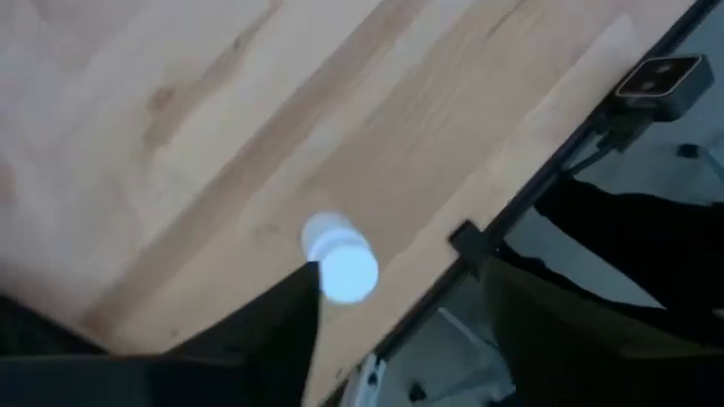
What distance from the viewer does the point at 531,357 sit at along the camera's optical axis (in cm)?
8.0

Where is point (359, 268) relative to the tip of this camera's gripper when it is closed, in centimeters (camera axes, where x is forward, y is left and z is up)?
(9.7, 1.3, -1.5)

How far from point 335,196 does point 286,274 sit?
6.8 centimetres

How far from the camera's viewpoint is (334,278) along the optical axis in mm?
203

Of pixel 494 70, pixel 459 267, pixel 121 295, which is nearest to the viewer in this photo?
pixel 121 295

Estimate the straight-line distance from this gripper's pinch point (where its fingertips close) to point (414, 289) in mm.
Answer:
202

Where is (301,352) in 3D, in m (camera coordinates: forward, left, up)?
(0.084, 0.015, -0.033)

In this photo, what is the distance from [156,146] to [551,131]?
11.73 inches

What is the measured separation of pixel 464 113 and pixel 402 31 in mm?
76

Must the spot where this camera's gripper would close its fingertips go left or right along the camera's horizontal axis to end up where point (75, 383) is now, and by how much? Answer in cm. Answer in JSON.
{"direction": "left", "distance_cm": 3.9}

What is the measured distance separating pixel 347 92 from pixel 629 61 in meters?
0.25

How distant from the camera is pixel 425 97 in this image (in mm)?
268

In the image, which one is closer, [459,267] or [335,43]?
[335,43]

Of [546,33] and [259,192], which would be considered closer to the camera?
[259,192]

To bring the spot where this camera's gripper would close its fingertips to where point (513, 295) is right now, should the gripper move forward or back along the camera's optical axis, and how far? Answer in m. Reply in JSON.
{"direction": "back", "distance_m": 0.023}

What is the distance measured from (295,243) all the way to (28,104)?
0.572 ft

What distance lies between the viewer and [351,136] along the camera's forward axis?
0.851ft

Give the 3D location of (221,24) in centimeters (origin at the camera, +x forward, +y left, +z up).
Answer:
(22.1, 8.8, 11.2)

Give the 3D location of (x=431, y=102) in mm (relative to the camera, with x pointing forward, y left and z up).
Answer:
(270, -49, 78)

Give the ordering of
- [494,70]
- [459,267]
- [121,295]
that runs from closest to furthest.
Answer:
1. [121,295]
2. [494,70]
3. [459,267]

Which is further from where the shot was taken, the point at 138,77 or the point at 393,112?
the point at 393,112

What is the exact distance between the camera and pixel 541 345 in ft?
0.25

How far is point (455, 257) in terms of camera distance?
0.31 metres

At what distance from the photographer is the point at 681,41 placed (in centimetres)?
32.3

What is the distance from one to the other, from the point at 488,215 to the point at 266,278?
0.18 meters

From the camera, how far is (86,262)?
23.1 cm

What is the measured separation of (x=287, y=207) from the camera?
0.26m
